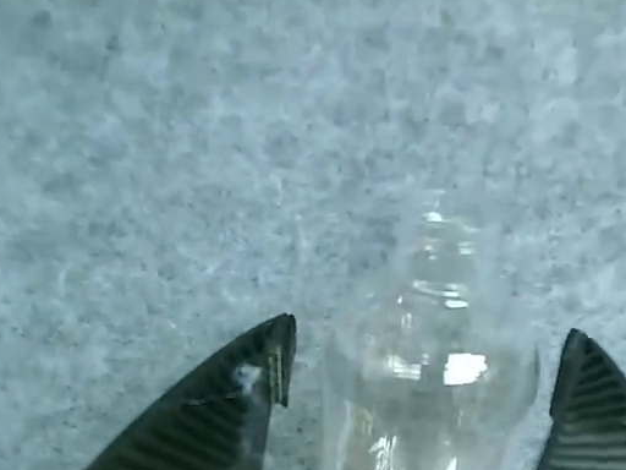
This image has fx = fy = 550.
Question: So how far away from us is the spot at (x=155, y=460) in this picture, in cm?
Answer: about 8.5 cm

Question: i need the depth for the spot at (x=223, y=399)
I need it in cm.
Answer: about 9.9 cm

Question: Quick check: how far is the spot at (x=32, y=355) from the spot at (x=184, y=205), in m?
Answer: about 0.058 m

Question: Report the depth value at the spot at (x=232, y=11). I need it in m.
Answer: about 0.104 m

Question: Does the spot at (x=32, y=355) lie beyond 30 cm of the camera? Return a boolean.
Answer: false

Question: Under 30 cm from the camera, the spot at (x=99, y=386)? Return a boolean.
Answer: true

